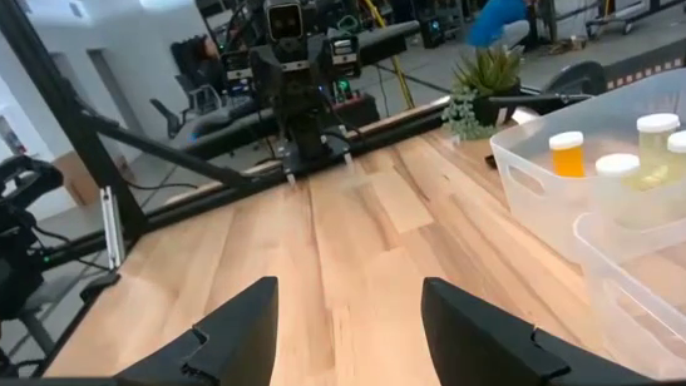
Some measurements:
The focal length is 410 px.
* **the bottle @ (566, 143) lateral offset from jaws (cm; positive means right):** +21
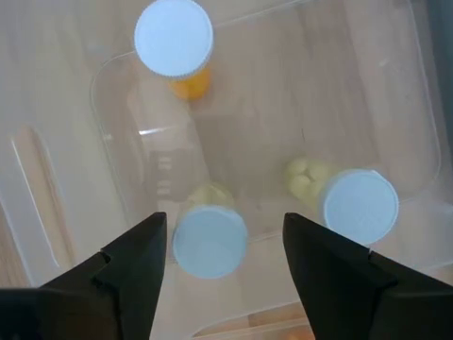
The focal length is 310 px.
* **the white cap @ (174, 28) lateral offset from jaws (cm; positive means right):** -2
